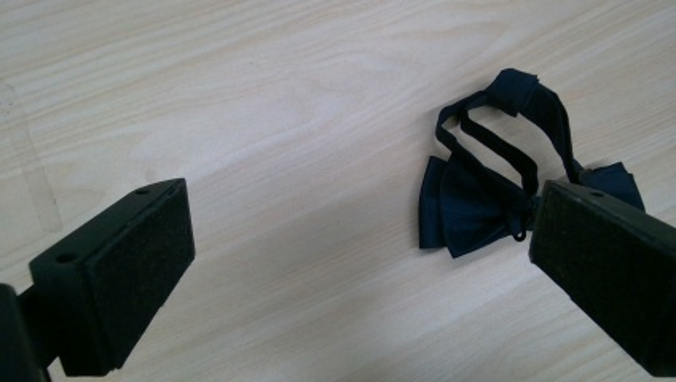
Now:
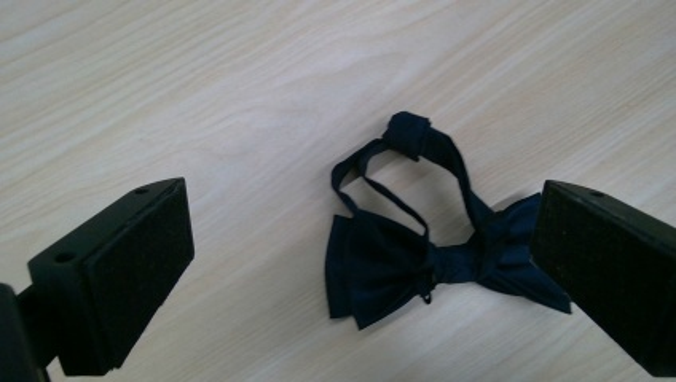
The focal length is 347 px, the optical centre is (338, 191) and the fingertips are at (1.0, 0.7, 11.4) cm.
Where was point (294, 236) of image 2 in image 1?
[390, 171]
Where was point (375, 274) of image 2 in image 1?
[469, 212]
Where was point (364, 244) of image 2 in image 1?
[460, 184]
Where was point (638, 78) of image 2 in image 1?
out of view
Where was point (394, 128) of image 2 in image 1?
[501, 82]
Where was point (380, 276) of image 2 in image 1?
[474, 214]
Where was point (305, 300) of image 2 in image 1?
[397, 229]
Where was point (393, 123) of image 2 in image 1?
[500, 77]
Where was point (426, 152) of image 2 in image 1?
[528, 108]
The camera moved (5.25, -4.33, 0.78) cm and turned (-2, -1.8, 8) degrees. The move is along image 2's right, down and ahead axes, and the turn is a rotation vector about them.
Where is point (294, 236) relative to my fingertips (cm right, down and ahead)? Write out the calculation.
Match in image 1: (390, 171)
Lens distortion: small
With the camera's turn undone = (390, 171) rotated by (2, 1.8, -8) degrees = (397, 151)
Shift in x = 397 - 294 = 103 px
Pixels from centre = 397 - 338 = 59 px
Depth = (focal length * move right - pixels from centre * move ahead) / shift = (347 * 5.25 - 59 * 0.78) / 103 = (1821.75 - 46.02) / 103 = 1775.73 / 103 = 17.2 cm
Right of the camera = (x - centre x) * depth / focal length = (294 - 338) * 17.2 / 347 = -2.2 cm
Down from the camera = (y - centre y) * depth / focal length = (236 - 191) * 17.2 / 347 = 2.2 cm
Offset = (right, down, depth) - fingertips = (-2.2, 2.2, 17.2) - (1.0, 0.7, 11.4) = (-3.2, 1.5, 5.8) cm
Would the fingertips close on that exact spot? no
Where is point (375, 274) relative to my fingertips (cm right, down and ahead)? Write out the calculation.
Match in image 1: (469, 212)
Lens distortion: small
With the camera's turn undone = (469, 212) rotated by (2, 1.8, -8) degrees = (482, 181)
Shift in x = 482 - 375 = 107 px
Pixels from centre = 482 - 338 = 144 px
Depth = (focal length * move right - pixels from centre * move ahead) / shift = (347 * 5.25 - 144 * 0.78) / 107 = (1821.75 - 112.32) / 107 = 1709.43 / 107 = 16.0 cm
Right of the camera = (x - centre x) * depth / focal length = (375 - 338) * 16.0 / 347 = 1.7 cm
Down from the camera = (y - centre y) * depth / focal length = (274 - 191) * 16.0 / 347 = 3.8 cm
Offset = (right, down, depth) - fingertips = (1.7, 3.8, 16.0) - (1.0, 0.7, 11.4) = (0.7, 3.1, 4.6) cm
Would the fingertips close on that exact spot? no
